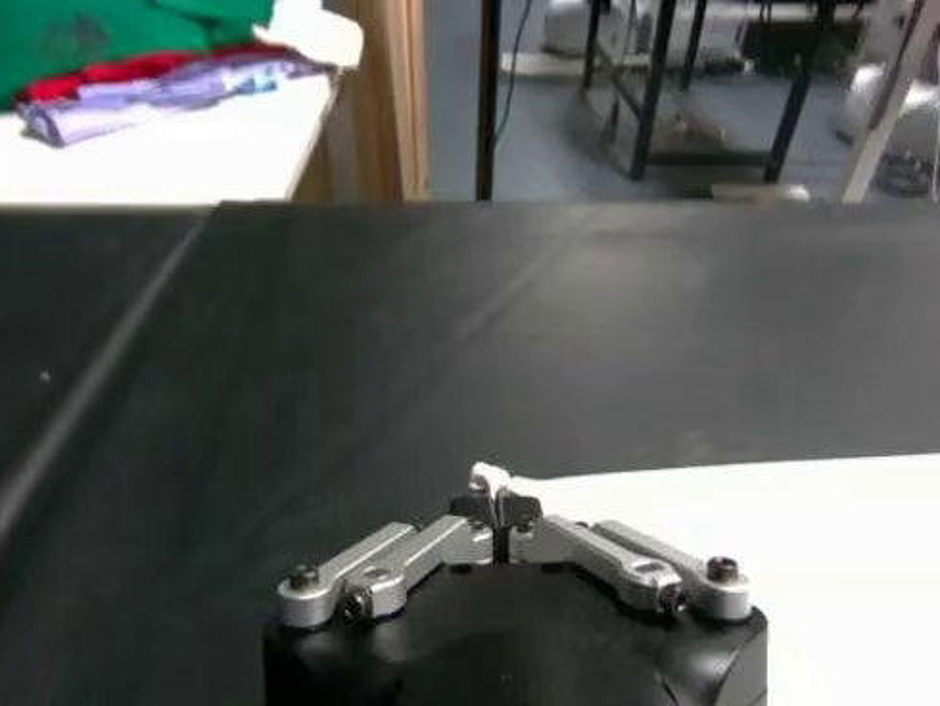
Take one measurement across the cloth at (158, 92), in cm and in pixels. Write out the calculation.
True size ≈ 23.0 cm
Opposite edges: (27, 128), (289, 58)
Size in pixels = √((289 - 27)² + (128 - 58)²) = 271 px
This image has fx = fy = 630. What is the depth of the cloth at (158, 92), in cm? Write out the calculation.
Distance = focal length × true size / size in pixels = 630 × 23.0 / 271 = 53.5 cm
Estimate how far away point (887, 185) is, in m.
2.230
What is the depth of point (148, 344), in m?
0.301
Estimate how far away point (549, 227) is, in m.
0.384
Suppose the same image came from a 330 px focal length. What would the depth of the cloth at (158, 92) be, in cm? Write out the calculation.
Distance = focal length × true size / size in pixels = 330 × 23.0 / 271 = 28.0 cm
